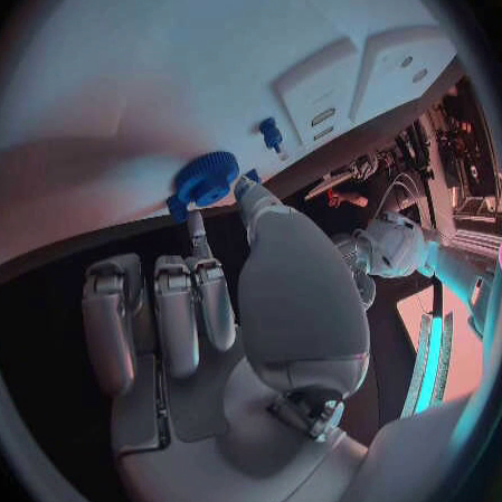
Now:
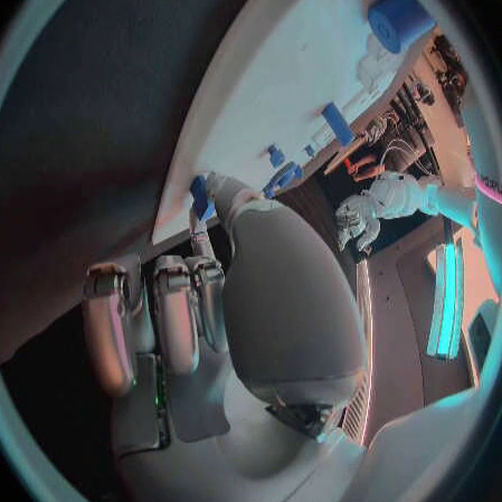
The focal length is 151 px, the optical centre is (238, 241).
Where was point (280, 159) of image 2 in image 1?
moved
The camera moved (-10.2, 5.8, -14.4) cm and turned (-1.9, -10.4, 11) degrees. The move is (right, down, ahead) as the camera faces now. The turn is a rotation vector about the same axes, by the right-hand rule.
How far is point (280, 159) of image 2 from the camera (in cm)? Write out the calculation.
Match in image 1: it moved, so can't triangulate
Depth by eye ≈ 11.9 cm
